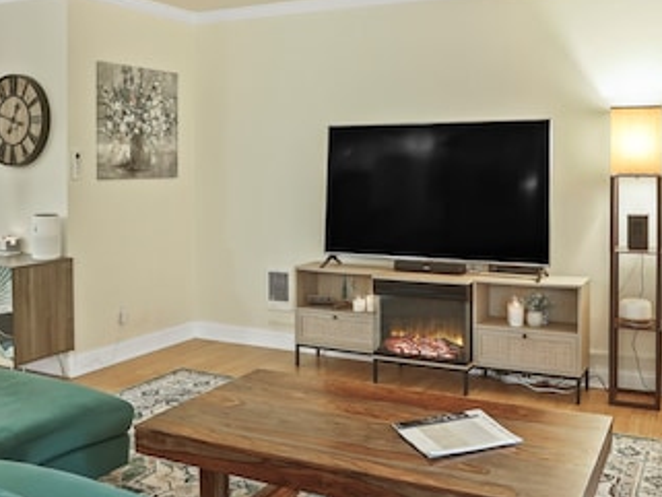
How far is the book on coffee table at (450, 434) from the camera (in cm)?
235.5
